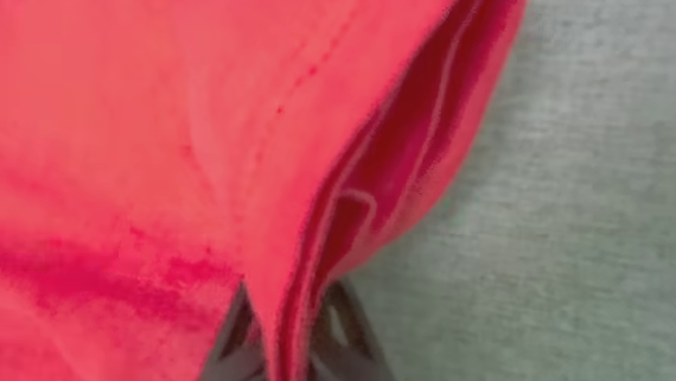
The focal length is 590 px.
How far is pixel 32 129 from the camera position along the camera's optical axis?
0.460 feet

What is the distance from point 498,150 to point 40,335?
0.12 metres

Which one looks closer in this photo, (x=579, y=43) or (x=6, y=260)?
(x=579, y=43)

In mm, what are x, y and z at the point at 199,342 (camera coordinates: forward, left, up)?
(129, 32, -35)

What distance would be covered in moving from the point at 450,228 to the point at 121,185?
0.08m

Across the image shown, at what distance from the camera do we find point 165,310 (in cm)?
13.4

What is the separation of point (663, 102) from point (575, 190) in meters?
0.02

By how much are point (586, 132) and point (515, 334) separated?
1.62 inches

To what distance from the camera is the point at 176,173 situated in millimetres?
128

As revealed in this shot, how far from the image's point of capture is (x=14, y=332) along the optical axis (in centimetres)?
14.9

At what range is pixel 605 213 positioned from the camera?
0.372ft

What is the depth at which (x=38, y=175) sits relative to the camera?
0.467 feet

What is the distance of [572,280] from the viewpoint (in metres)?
0.11

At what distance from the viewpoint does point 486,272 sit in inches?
4.67

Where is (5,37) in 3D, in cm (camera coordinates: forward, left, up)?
(14.2, 8.4, 3.9)

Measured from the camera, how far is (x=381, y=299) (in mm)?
124

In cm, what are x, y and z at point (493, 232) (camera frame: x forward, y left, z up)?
(11.8, -3.1, -0.8)

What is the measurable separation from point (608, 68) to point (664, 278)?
40 mm

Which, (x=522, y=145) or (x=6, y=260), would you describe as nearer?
(x=522, y=145)
